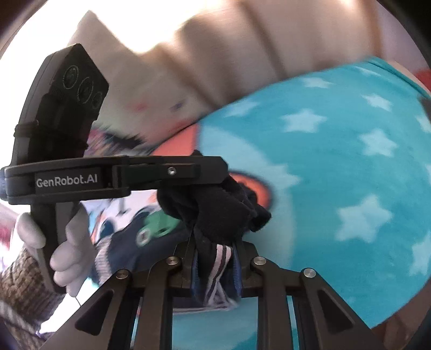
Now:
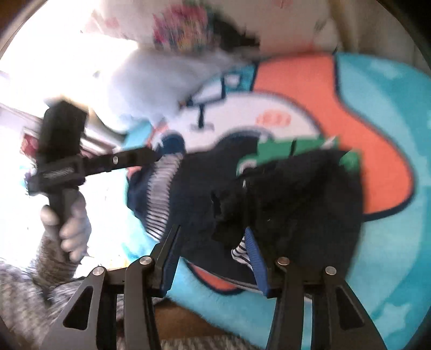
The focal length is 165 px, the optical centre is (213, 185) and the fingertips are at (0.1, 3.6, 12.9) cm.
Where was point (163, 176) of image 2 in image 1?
[102, 251]
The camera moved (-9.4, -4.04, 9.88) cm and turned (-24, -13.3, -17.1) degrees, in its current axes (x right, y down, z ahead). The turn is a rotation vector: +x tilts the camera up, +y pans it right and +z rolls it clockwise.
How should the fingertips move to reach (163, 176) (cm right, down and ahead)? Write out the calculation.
Match in image 1: (102, 251)
Lens distortion: too large to triangulate
Depth ~ 22.6 cm
Right of the camera ~ -7.1 cm
Down from the camera ~ -1.2 cm
Offset = (right, down, depth) - fingertips = (-7.1, -1.2, 22.6) - (0.1, 3.6, 12.9) = (-7.2, -4.8, 9.7) cm
Between the fingers? no
